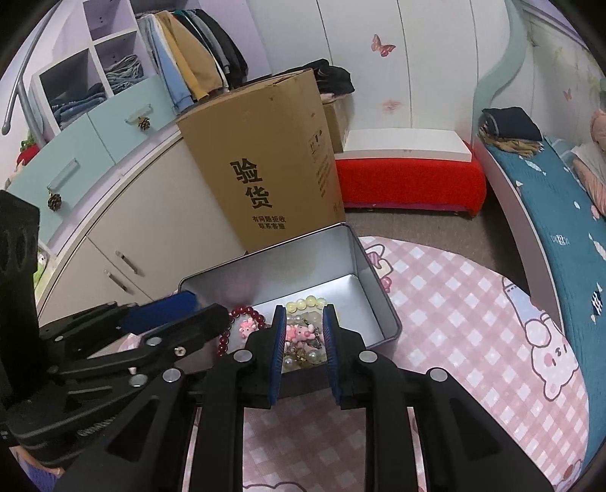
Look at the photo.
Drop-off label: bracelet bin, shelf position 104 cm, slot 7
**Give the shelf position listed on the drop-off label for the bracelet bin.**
The shelf position listed for the bracelet bin is 104 cm.

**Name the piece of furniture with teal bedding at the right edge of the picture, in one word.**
Bed

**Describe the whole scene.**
A black gripper reaches over a grey metal tray of beaded jewellery, which sits on a pink checked cloth with cartoon characters. Behind it are a cardboard box with Chinese writing, pale cabinets and shelves with clothes. A bed with teal bedding is on the right.

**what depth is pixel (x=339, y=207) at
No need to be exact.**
111 cm

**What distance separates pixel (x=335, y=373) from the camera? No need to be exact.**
8 cm

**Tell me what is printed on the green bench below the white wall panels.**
The bench below the white wall panels is red rather than green, and no print is visible on it.

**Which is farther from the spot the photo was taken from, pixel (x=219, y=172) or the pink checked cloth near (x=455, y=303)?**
pixel (x=219, y=172)

